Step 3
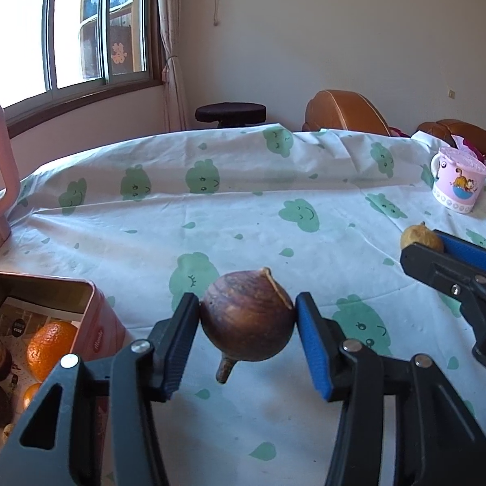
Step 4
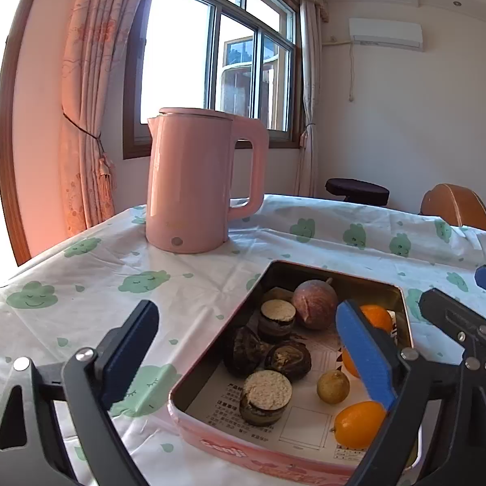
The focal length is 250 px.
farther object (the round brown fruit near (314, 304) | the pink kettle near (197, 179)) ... pink kettle
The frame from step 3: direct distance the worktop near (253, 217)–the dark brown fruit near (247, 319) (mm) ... 177
